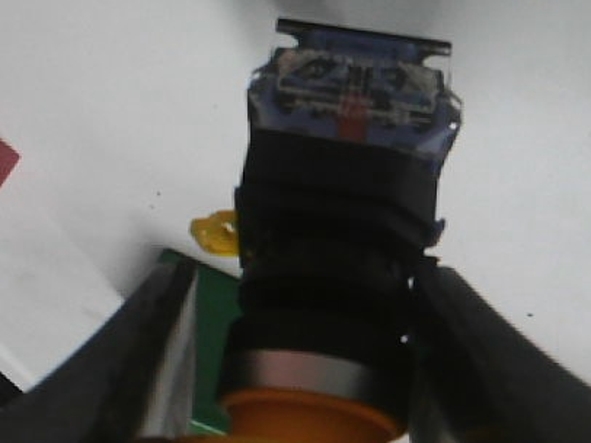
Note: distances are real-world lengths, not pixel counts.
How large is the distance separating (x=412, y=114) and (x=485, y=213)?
0.282ft

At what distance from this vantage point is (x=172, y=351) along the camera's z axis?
0.10 metres

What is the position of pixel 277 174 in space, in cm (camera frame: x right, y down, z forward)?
(-0.3, -0.7, 11.2)

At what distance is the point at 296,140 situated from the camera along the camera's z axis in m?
0.11

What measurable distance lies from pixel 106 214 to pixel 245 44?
0.308 feet

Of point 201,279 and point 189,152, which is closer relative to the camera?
point 189,152

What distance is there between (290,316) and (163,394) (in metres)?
0.02

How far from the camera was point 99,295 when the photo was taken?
0.28 meters

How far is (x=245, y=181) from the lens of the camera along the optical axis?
112 millimetres

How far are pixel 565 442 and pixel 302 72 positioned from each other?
0.07m

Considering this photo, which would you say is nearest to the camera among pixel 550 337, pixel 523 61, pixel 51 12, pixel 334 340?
pixel 334 340

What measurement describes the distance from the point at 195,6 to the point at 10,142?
88mm

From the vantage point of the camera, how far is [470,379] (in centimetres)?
8.6

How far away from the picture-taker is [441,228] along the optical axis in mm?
125

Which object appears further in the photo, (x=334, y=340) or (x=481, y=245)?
(x=481, y=245)

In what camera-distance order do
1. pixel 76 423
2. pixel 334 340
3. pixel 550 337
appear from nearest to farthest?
pixel 76 423 → pixel 334 340 → pixel 550 337

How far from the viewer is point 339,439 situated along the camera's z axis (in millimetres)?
95

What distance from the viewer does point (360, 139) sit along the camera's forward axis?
0.11m

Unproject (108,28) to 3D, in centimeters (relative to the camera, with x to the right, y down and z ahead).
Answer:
(-4.6, -4.7, 17.3)

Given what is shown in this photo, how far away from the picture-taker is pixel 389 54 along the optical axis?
12.1 centimetres

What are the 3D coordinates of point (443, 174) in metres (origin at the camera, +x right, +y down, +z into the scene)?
(0.038, -0.012, 0.184)

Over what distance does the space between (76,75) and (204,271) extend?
82 millimetres
